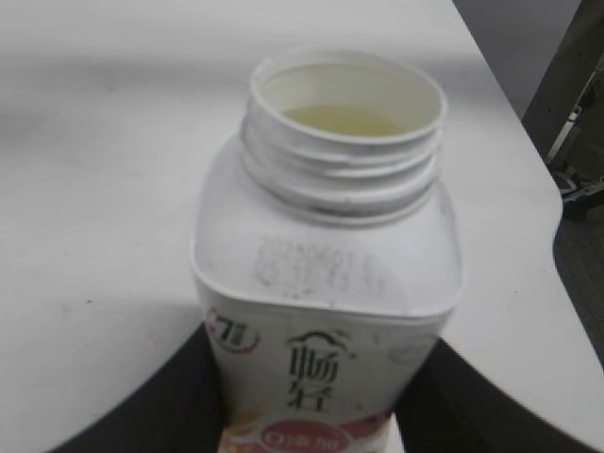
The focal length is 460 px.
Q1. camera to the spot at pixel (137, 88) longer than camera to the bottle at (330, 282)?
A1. yes

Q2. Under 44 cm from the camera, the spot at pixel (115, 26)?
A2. yes

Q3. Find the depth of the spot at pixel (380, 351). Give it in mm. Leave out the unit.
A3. 84

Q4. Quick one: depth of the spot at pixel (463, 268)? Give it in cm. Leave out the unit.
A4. 20.5

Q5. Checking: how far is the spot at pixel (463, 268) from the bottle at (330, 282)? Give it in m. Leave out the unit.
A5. 0.144

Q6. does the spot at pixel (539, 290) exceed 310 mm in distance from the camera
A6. no

